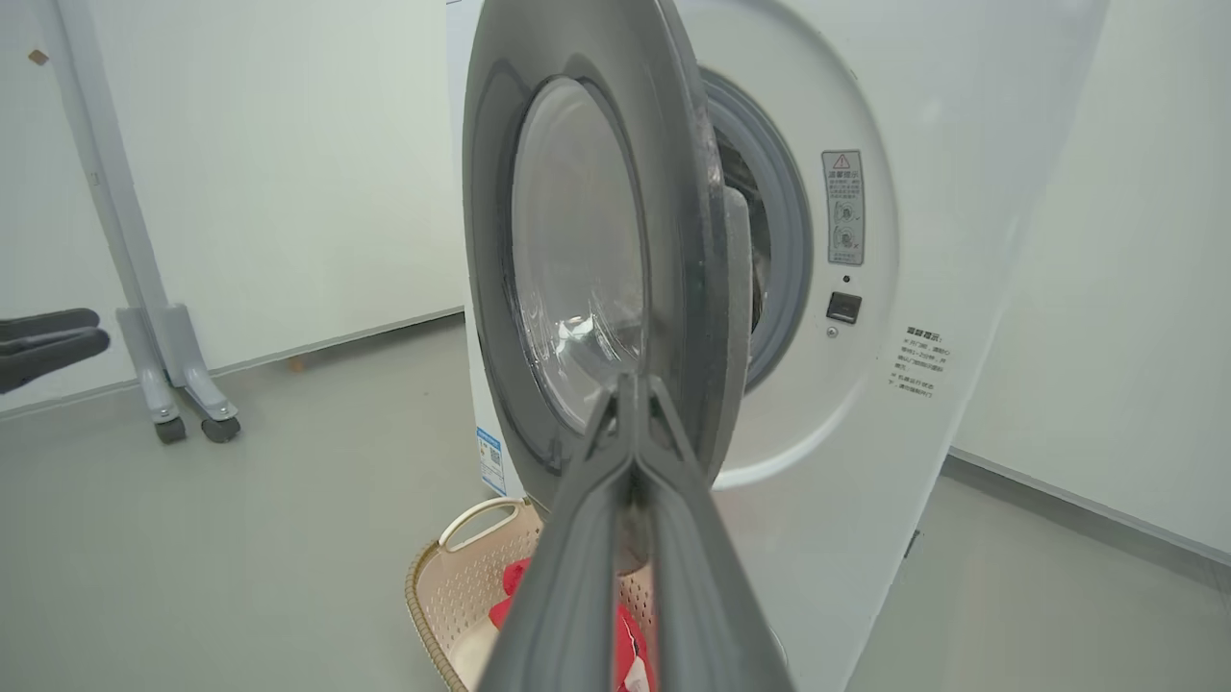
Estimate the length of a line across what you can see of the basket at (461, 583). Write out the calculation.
True size: about 19.1 cm
Endpoints: (430, 656), (498, 498)
Size in the image = sqrt((498 - 430)^2 + (656 - 498)^2) = 172 px
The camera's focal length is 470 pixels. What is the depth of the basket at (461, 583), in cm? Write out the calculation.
Distance from the camera = focal length * true size / size in the image = 470 * 19.1 / 172 = 52.2 cm
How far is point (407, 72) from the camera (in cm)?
113.1
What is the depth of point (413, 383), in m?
1.18
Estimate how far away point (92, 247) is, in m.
0.85
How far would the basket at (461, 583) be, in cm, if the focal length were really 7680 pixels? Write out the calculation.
Distance from the camera = focal length * true size / size in the image = 7680 * 19.1 / 172 = 852.8 cm
